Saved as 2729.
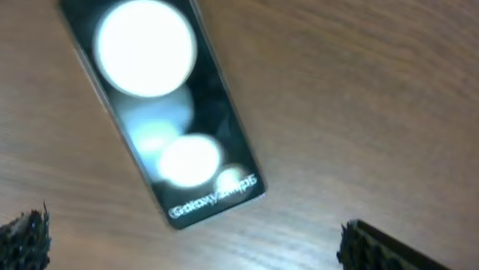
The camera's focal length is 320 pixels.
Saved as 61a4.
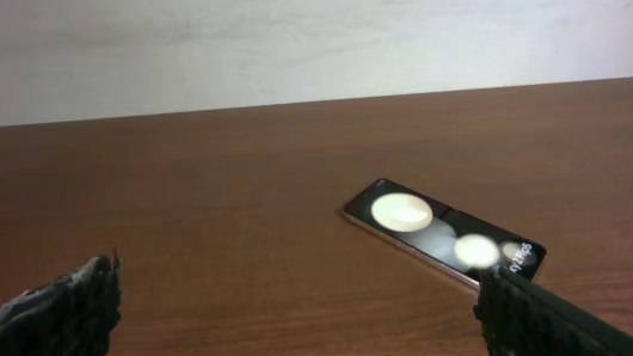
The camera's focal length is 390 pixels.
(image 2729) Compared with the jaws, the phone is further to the left in the image.
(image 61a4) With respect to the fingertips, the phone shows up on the right side of the frame.
